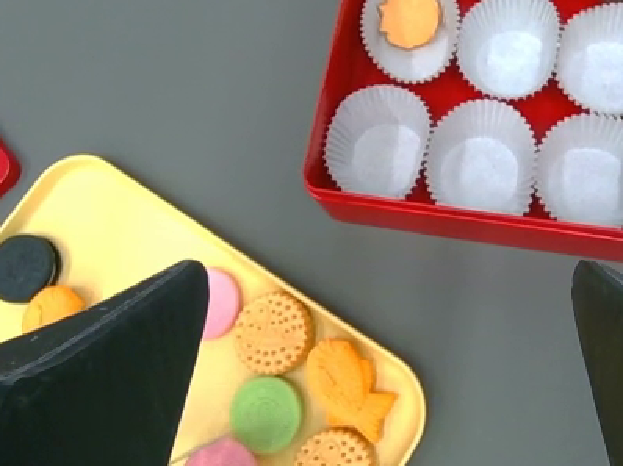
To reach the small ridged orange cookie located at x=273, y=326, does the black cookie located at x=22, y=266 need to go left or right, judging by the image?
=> right
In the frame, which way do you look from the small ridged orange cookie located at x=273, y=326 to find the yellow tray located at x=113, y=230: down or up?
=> up
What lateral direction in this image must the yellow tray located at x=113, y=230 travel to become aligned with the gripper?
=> right
